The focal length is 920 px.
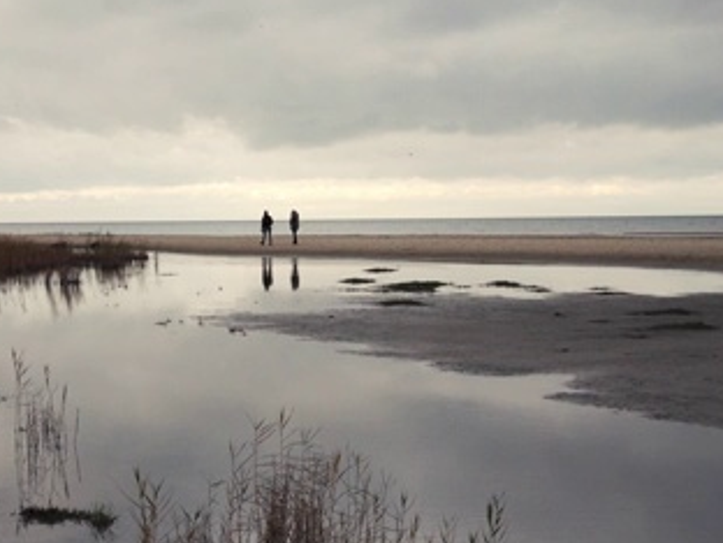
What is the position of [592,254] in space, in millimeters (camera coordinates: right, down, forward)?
(17024, -1222, 69668)

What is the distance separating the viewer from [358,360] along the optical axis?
68.3 ft

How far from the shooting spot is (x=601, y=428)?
14209 mm

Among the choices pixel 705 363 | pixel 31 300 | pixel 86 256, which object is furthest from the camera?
pixel 86 256

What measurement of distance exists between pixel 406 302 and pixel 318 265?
24.6 meters

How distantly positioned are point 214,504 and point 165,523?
80cm

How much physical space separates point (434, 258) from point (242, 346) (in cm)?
4613

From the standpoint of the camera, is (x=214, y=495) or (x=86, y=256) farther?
(x=86, y=256)

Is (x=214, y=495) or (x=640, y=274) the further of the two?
(x=640, y=274)

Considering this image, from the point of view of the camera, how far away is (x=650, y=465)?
39.8 ft

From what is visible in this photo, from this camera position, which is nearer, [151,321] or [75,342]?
[75,342]

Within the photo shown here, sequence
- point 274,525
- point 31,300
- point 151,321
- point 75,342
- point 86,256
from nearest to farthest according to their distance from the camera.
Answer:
point 274,525
point 75,342
point 151,321
point 31,300
point 86,256

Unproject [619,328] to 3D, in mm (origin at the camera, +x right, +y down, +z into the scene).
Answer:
(7075, 1588, 25768)

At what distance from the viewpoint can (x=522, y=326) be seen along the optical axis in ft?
88.2

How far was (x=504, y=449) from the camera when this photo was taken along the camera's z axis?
12976 mm

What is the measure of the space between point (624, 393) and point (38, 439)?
10.2 meters

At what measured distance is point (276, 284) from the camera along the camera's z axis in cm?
4328

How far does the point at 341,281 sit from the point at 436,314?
14650 mm

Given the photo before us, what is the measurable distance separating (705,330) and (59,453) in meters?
18.1

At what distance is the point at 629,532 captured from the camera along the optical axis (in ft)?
31.7

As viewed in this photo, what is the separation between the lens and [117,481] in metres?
11.3

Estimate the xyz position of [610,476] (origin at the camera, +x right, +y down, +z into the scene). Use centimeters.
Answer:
(310, 257, 1161)

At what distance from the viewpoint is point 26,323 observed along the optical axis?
2745cm
